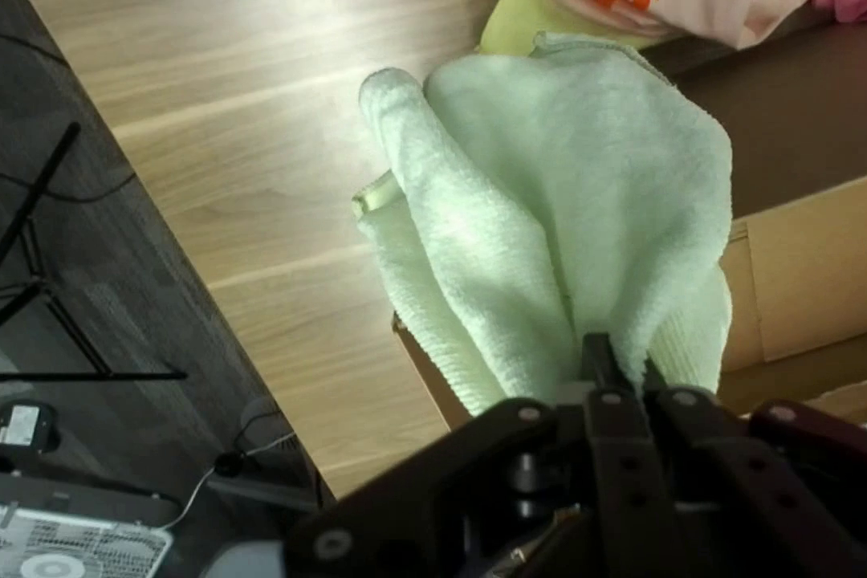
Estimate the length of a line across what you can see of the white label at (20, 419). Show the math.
Physical size: about 10.3 cm
Opposite edges: (14, 444), (24, 405)
Size in pixels = sqrt((24 - 14)^2 + (444 - 405)^2) = 40 px
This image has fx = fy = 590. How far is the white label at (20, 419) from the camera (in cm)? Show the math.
Distance from the camera = focal length * physical size / size in pixels = 590 * 10.3 / 40 = 151.9 cm
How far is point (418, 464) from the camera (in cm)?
10.3
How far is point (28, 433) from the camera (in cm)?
156.0
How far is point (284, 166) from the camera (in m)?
0.540
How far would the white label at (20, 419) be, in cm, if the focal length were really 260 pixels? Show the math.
Distance from the camera = focal length * physical size / size in pixels = 260 * 10.3 / 40 = 67.0 cm
